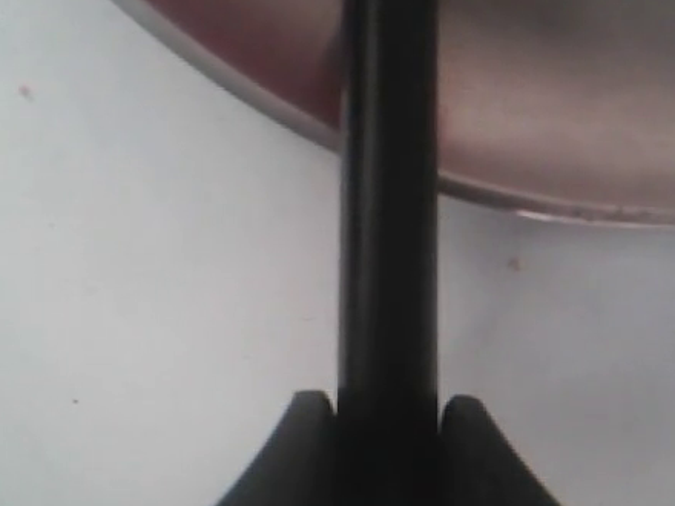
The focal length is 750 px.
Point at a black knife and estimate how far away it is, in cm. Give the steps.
Position in the image: (388, 266)
Opposite edges: (339, 299), (436, 299)
Apparent size = 436 - 339 = 97 px
Actual size ≈ 1.5 cm
Depth = focal length · actual size / apparent size = 750 · 1.5 / 97 = 11.6 cm
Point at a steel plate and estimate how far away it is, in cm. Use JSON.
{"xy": [665, 83], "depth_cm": 12.8}
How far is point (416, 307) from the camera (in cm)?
11.1
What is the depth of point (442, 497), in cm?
8.9
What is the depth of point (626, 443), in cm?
15.8
